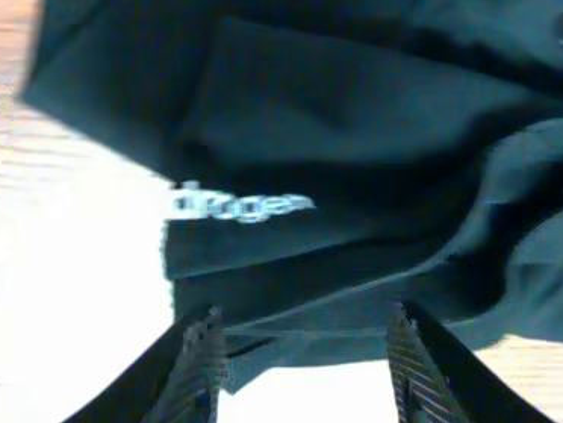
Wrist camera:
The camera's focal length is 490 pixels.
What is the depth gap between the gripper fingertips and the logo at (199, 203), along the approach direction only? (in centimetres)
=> I'd say 3.2 centimetres.
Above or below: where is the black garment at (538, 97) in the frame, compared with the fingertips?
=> The black garment at (538, 97) appears above the fingertips in the frame.
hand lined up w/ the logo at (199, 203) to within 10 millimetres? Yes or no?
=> no
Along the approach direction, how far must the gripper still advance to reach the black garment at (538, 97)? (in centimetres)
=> Close to 6.7 centimetres.
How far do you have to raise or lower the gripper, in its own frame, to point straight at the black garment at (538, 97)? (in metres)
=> For the arm to point straight at the black garment at (538, 97), its up/down shift in the tool frame is 0.023 metres up.
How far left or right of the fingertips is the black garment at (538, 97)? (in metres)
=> Roughly 0.069 metres to the right for the black garment at (538, 97).
